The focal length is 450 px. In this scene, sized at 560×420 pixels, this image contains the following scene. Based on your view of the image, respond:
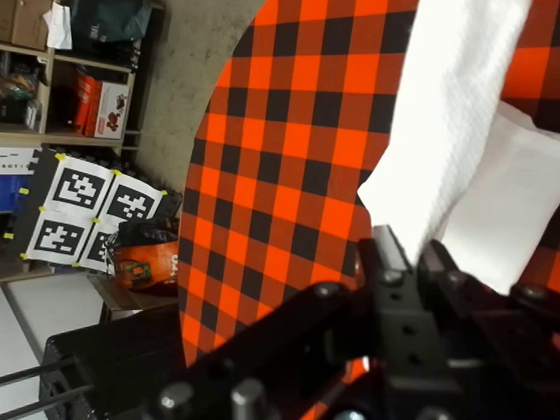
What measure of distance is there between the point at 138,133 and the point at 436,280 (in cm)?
211.7

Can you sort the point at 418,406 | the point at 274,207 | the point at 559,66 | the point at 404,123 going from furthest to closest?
1. the point at 274,207
2. the point at 559,66
3. the point at 404,123
4. the point at 418,406

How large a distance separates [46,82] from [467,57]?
200.7 cm

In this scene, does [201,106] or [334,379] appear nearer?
[334,379]

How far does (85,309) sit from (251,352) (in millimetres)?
2120

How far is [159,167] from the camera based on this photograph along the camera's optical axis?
2.067 metres

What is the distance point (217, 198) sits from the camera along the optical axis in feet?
2.202

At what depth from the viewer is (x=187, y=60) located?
1.865 metres

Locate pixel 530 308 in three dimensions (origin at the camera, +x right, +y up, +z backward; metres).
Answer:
(0.064, -0.025, -0.112)

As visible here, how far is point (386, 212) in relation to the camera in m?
0.171

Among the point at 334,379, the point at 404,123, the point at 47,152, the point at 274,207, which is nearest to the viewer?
the point at 334,379

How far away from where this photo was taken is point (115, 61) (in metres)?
1.956

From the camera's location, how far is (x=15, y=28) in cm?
173.5

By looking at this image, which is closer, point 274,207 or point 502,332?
point 502,332

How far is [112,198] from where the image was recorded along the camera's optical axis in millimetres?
1929

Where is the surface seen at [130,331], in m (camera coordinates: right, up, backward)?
(-0.491, -0.399, -1.527)

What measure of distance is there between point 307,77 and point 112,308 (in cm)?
138.8

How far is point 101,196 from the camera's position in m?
1.908

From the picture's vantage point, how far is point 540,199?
30.8cm

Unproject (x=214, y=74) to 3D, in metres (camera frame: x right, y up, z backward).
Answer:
(-0.250, 0.522, -1.749)

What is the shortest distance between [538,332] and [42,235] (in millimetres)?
2090

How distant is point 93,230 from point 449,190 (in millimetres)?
2014

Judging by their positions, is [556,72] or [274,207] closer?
[556,72]
